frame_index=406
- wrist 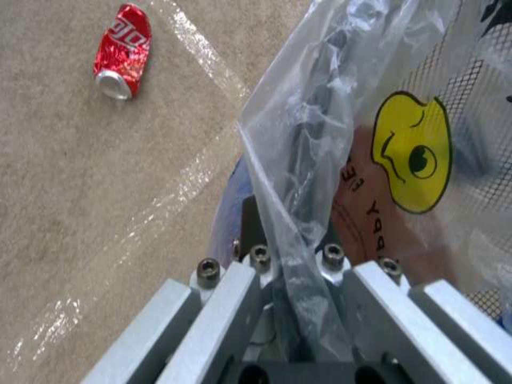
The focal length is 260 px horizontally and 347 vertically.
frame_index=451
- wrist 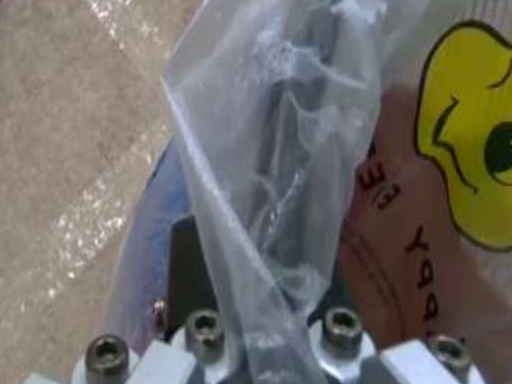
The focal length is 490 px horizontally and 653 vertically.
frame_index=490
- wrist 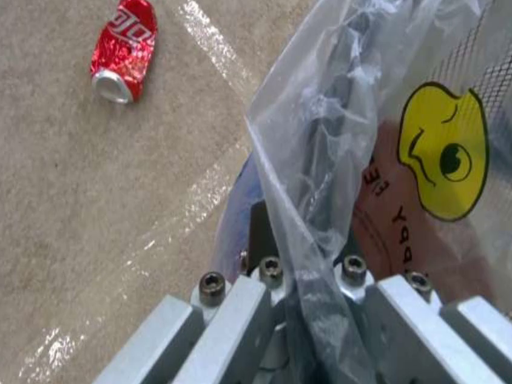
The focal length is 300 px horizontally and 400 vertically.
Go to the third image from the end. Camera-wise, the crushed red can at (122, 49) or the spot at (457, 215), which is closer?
The spot at (457, 215)
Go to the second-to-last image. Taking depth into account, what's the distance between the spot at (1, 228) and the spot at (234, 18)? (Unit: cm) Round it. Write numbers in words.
Thirty-four centimetres
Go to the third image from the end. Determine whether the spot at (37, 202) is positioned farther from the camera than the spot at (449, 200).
Yep
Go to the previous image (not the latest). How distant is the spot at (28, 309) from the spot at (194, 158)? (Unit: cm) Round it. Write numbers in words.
Thirty-two centimetres
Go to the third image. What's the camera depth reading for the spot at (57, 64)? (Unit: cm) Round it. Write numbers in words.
Forty-six centimetres
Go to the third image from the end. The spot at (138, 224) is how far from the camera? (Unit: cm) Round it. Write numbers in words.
Thirty-nine centimetres
